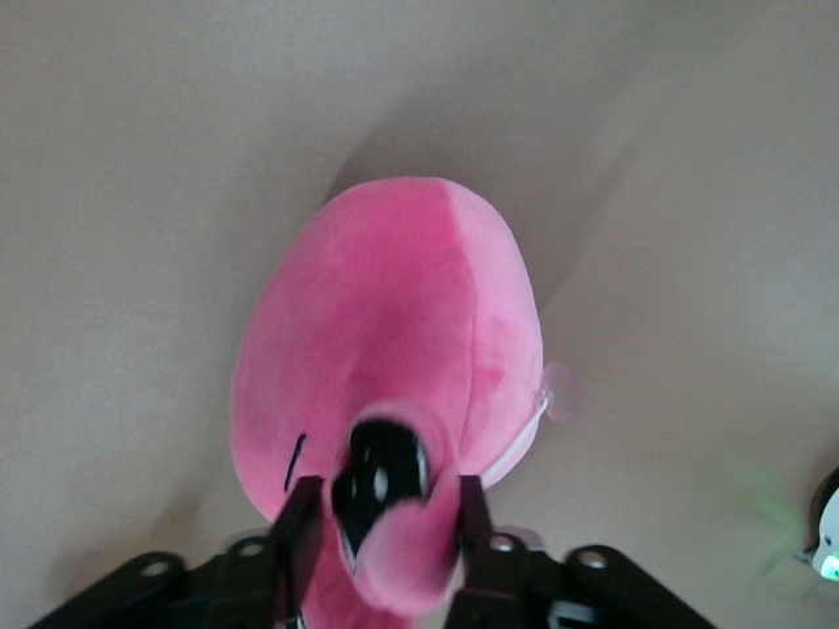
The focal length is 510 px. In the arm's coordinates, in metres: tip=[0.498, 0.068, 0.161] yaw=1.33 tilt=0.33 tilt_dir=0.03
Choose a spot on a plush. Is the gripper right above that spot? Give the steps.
Plush: at (393, 380)
Where the gripper would land: (389, 501)
Error right in the image ≈ 0.004 m
Error up in the image ≈ 0.026 m
Image right, in the arm's axes = (cos(yaw), sin(yaw)) = (cos(1.33), sin(1.33)) = (0.238, 0.971)
Image up, in the arm's axes = (-sin(yaw), cos(yaw)) = (-0.971, 0.238)
Move = error right × image right + error up × image up = 0.004 × (0.238, 0.971) + 0.026 × (-0.971, 0.238) = (-0.024, 0.010) m
Target = tip + move = (0.498, 0.068) + (-0.024, 0.010) = (0.474, 0.078) m
Length of the move = √((-0.024)² + 0.010²) = 0.026 m
Lined up (within 0.02 m)? 0.026 ≥ 0.02, so no
